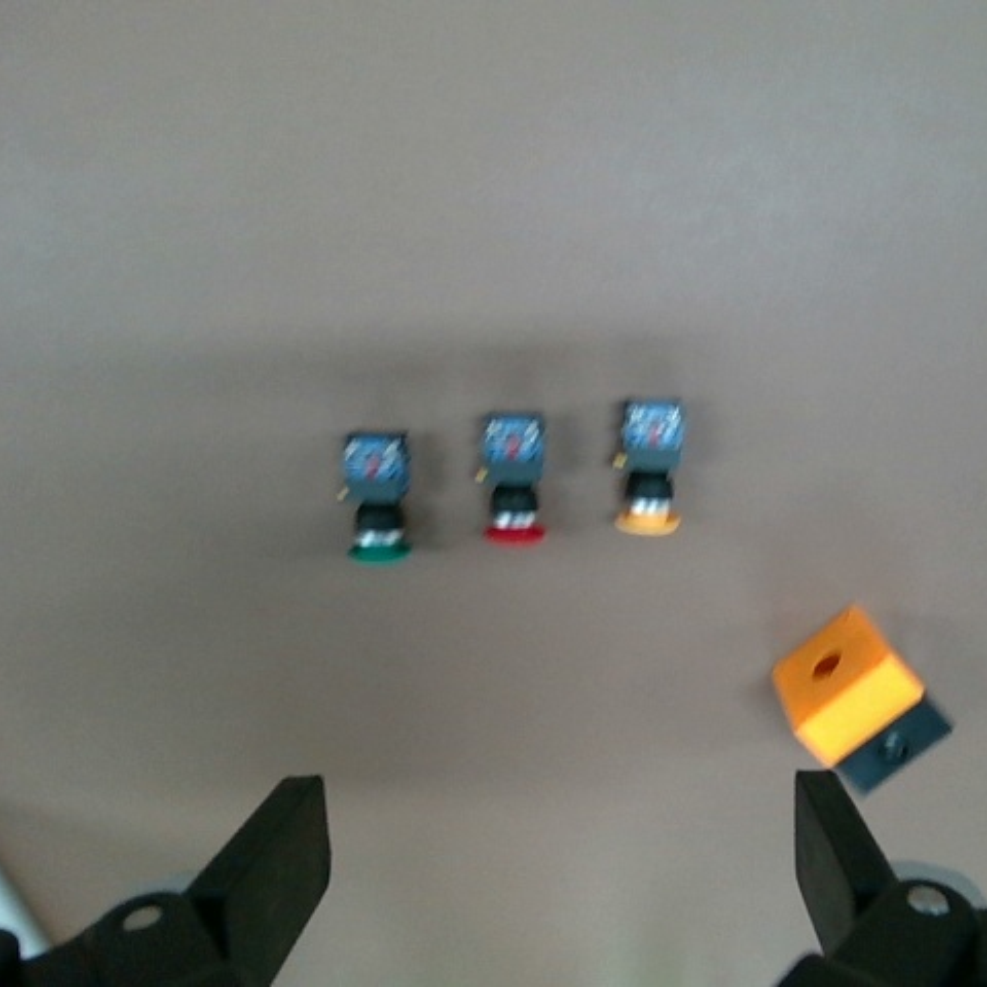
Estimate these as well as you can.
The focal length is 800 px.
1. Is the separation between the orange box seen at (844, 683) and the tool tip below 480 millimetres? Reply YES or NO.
YES
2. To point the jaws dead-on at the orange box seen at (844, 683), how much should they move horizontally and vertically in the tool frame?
right by 150 millimetres, down by 86 millimetres
